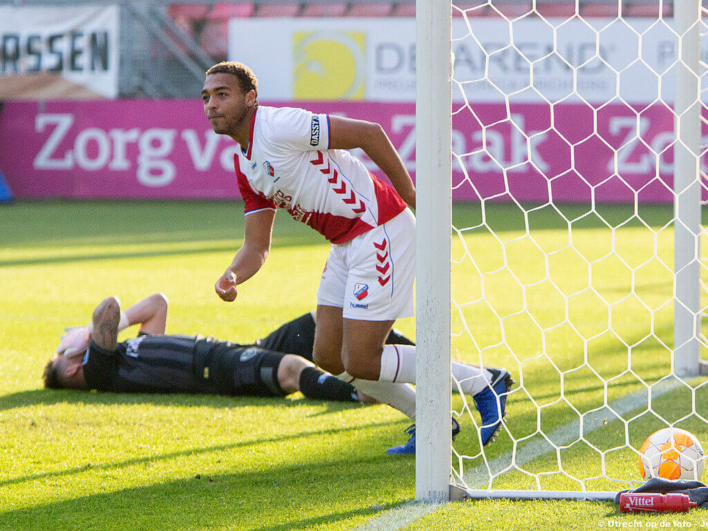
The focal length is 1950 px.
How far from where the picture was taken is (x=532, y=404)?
8.84m

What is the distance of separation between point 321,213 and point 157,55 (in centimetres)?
3042

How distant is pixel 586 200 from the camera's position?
30.0m

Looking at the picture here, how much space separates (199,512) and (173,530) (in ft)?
1.08

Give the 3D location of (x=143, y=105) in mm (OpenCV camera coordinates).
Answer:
(-3398, -2574, 31453)

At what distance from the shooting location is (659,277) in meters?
16.2

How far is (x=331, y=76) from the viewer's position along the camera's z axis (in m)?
35.2

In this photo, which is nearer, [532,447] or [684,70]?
[532,447]

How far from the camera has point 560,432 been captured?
26.1ft

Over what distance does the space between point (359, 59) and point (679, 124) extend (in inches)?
1005

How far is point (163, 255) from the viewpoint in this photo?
64.2ft

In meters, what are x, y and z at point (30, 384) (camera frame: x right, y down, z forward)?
(-1.65, 0.61, 9.98)

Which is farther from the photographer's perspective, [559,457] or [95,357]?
[95,357]

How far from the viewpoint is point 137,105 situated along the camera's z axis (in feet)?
103

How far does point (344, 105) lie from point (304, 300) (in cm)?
1651

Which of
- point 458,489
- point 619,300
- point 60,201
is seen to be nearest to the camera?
point 458,489

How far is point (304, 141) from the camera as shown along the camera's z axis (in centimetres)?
718

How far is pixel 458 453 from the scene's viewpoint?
7.52 meters

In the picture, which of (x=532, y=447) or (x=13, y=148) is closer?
(x=532, y=447)

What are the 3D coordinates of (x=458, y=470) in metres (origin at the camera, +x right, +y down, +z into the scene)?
(0.38, 0.74, 7.07)

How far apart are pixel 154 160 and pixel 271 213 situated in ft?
77.8

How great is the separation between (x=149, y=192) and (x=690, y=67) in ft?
73.5

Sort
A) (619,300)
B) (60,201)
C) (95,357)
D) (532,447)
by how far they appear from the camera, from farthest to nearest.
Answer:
(60,201)
(619,300)
(95,357)
(532,447)
